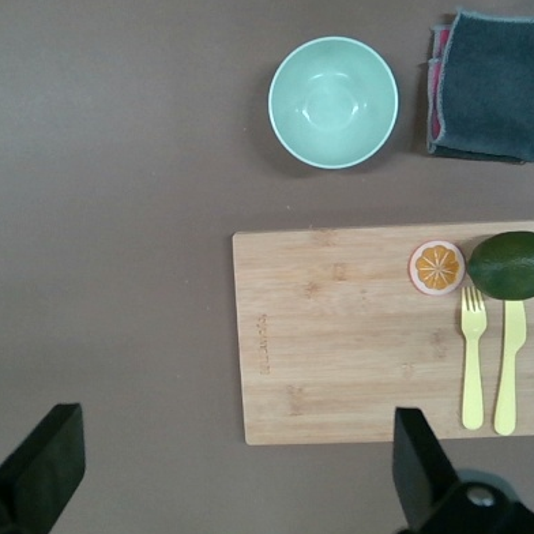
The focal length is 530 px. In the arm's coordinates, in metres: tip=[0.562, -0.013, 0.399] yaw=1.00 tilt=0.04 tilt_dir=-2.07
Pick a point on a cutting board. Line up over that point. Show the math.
Cutting board: at (343, 345)
Going straight down, the gripper lands at: (280, 240)
Error right in the image ≈ 0.066 m
Error up in the image ≈ -0.114 m
Image right, in the arm's axes = (cos(yaw), sin(yaw)) = (cos(1.00), sin(1.00)) = (0.540, 0.841)
Image up, in the arm's axes = (-sin(yaw), cos(yaw)) = (-0.841, 0.540)
Move = error right × image right + error up × image up = 0.066 × (0.540, 0.841) + (-0.114) × (-0.841, 0.540) = (0.132, -0.006) m
Goal = tip + move = (0.562, -0.013) + (0.132, -0.006) = (0.694, -0.019) m
Length of the move = √(0.132² + (-0.006)²) = 0.132 m
Lined up before the move (within 0.02 m)? 0.132 ≥ 0.02, so no
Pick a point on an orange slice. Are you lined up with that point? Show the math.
Orange slice: at (436, 267)
Going straight down, the gripper lands at: (280, 240)
Error right in the image ≈ 0.161 m
Error up in the image ≈ -0.029 m
Image right, in the arm's axes = (cos(yaw), sin(yaw)) = (cos(1.00), sin(1.00)) = (0.540, 0.841)
Image up, in the arm's axes = (-sin(yaw), cos(yaw)) = (-0.841, 0.540)
Move = error right × image right + error up × image up = 0.161 × (0.540, 0.841) + (-0.029) × (-0.841, 0.540) = (0.111, 0.120) m
Goal = tip + move = (0.562, -0.013) + (0.111, 0.120) = (0.673, 0.107) m
Length of the move = √(0.111² + 0.120²) = 0.163 m
Lined up (within 0.02 m)? 0.163 ≥ 0.02, so no
